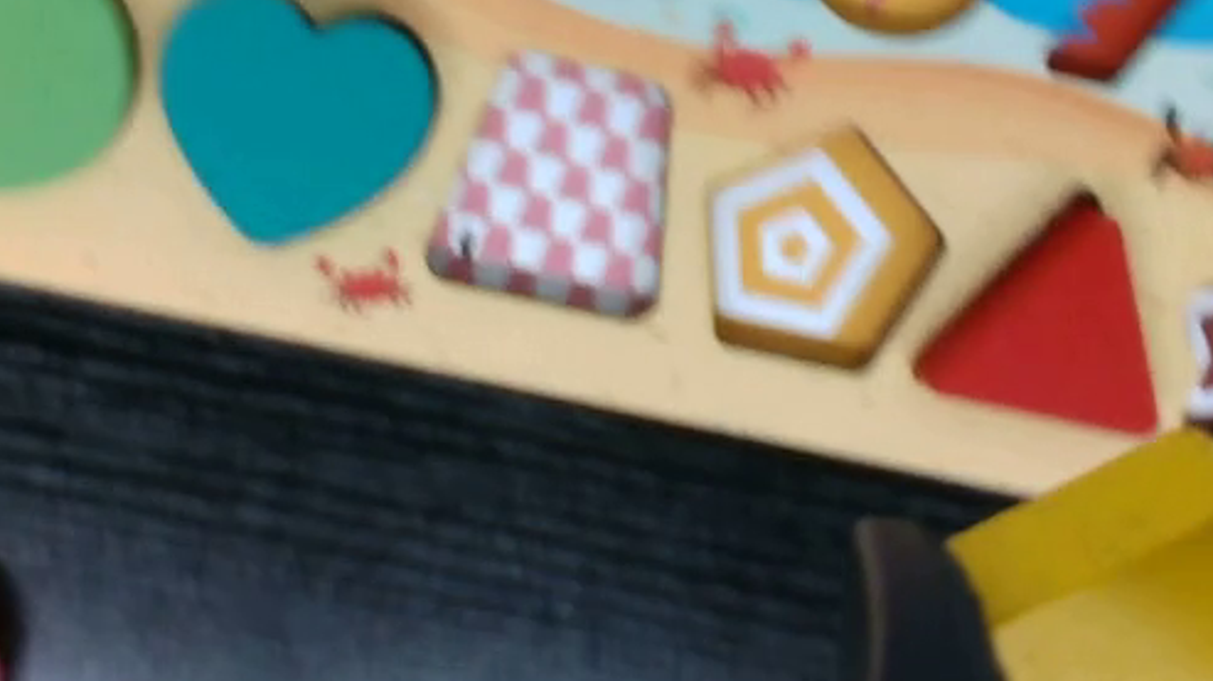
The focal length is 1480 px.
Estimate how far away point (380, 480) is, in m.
0.22
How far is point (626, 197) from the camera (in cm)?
22.1
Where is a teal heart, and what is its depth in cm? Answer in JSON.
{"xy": [298, 119], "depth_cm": 20.3}
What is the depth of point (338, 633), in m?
0.23
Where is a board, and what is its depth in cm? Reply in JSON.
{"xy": [648, 33], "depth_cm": 21.3}
